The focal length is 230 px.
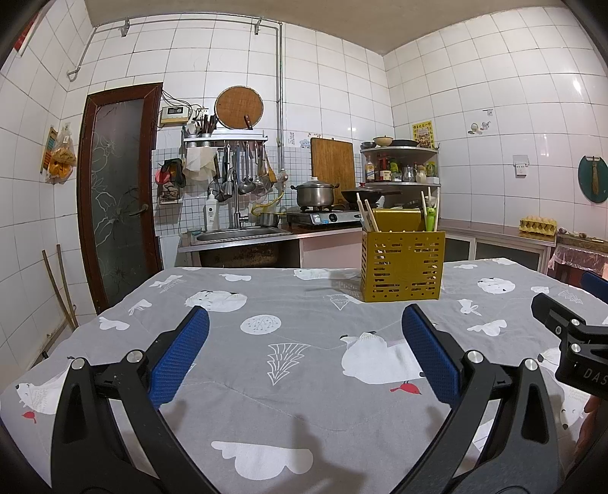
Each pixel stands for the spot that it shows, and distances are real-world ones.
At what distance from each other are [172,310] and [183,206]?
128.9cm

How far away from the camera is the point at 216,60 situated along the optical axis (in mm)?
1333

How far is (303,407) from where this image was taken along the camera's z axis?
0.180 meters

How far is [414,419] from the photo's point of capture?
146 mm

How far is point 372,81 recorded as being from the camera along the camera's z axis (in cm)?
205.3

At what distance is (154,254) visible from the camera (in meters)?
1.393

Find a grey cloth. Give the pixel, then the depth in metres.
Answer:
(304, 380), 0.220 metres

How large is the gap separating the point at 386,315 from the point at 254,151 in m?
1.527

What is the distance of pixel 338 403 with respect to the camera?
0.601ft

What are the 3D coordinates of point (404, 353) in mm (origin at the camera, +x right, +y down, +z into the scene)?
(125, 138, 249)

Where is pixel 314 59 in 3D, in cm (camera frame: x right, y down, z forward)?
(9.9, -170.7, 171.0)

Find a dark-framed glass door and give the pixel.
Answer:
(117, 198)

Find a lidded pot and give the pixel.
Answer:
(315, 192)

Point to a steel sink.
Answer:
(243,234)

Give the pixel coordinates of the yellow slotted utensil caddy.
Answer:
(401, 263)

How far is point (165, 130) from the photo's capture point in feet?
4.234

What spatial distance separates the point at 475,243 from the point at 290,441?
149.2 centimetres

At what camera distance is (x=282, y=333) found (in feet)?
1.039

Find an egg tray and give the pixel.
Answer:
(537,224)

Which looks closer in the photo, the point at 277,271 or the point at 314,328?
the point at 314,328

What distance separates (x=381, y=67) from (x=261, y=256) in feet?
8.415

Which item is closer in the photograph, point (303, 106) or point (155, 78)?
point (155, 78)

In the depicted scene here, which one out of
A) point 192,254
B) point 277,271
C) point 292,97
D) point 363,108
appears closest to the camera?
point 277,271
